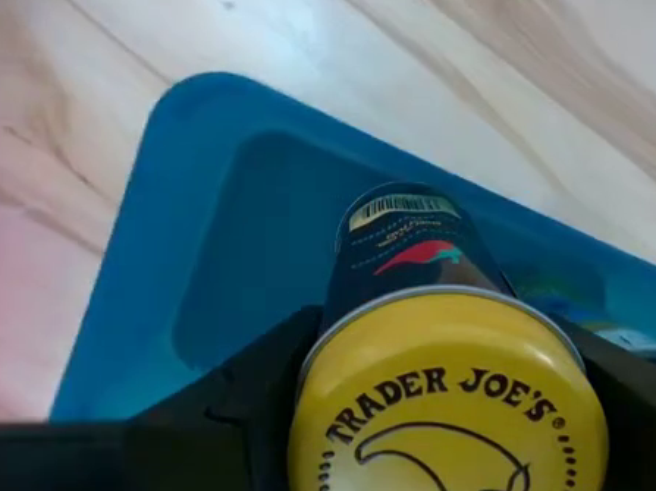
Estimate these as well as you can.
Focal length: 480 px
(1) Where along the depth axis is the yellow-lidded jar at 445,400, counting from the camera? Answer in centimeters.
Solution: Approximately 6.4 centimeters.
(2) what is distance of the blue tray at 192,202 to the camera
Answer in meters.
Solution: Approximately 0.193 meters.
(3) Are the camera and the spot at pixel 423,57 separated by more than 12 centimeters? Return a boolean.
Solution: True
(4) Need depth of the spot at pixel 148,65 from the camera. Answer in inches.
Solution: Approximately 7.2 inches.
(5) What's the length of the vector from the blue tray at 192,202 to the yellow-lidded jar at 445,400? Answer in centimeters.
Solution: Approximately 15.1 centimeters.
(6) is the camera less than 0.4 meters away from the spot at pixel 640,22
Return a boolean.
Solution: True
